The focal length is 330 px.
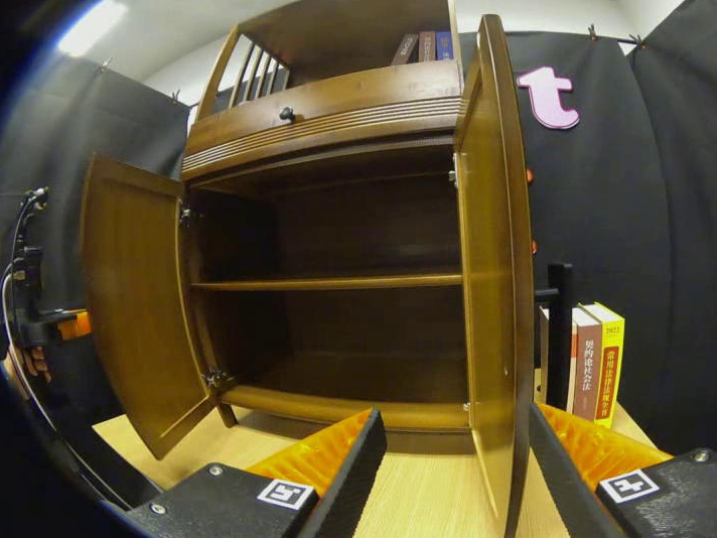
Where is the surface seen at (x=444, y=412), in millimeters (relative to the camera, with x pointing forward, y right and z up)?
(505, 136, -291)

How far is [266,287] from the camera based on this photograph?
54.6cm

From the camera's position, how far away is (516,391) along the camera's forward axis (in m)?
0.152

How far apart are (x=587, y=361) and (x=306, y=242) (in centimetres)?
76.3

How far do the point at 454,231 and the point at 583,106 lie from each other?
0.718 m

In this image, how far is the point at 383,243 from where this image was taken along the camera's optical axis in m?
0.819

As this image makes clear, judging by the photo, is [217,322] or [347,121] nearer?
[347,121]

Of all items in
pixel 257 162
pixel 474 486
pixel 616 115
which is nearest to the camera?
pixel 474 486

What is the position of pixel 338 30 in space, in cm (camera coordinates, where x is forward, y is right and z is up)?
(71.4, -12.9, 78.5)

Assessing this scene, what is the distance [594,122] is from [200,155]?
3.760ft

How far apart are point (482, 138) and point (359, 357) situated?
0.775 meters

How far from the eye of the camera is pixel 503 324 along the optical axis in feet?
0.593

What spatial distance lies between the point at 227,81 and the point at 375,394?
1.630 metres

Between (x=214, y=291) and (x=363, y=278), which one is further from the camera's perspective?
(x=214, y=291)

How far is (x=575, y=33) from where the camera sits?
718 millimetres

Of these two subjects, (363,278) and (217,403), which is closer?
(363,278)

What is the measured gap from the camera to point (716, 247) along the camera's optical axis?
0.467 meters

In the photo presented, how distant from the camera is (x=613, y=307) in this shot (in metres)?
0.764

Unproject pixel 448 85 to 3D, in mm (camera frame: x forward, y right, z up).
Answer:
(422, 123, 334)

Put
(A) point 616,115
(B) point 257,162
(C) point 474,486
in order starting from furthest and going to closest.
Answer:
(A) point 616,115 → (B) point 257,162 → (C) point 474,486

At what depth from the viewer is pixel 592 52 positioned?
699mm

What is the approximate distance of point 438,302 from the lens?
2.603 ft

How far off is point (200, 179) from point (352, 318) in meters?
0.564
